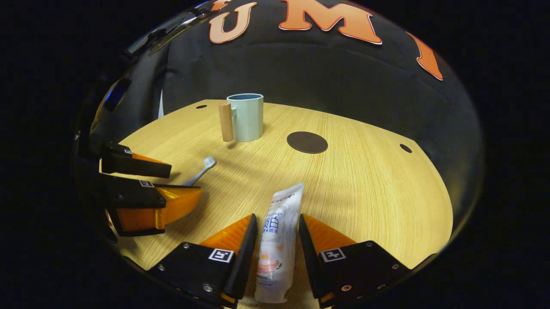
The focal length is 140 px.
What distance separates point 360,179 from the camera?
0.642ft

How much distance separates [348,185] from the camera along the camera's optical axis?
0.186 metres

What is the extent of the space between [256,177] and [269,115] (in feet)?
0.901

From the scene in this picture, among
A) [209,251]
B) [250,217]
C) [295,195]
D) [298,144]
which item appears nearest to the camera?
[209,251]

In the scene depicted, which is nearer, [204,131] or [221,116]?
[221,116]

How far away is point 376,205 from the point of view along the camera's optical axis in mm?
151

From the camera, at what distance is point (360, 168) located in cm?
21.8

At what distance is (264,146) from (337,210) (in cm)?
18.1

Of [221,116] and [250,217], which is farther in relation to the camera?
[221,116]

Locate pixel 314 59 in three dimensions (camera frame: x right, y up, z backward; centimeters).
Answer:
(12.5, 37.2, -32.7)

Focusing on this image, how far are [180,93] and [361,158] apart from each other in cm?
93.9

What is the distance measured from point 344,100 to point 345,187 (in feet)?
1.234

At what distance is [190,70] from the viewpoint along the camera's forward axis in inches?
19.20

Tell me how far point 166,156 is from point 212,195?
18.1 centimetres

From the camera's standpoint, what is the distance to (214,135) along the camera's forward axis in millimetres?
300

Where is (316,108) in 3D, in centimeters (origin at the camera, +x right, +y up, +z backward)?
(14.9, 21.5, -47.3)

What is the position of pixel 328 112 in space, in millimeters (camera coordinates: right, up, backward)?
(191, 195, -465)

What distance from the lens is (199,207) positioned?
0.484 ft

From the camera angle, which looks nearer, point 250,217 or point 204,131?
point 250,217

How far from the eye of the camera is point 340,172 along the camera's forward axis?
8.26 inches

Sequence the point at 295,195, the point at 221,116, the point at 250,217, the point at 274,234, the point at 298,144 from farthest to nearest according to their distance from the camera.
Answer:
the point at 298,144
the point at 221,116
the point at 295,195
the point at 250,217
the point at 274,234

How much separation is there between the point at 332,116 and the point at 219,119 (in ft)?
1.246

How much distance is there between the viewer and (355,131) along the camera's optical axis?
1.144 feet
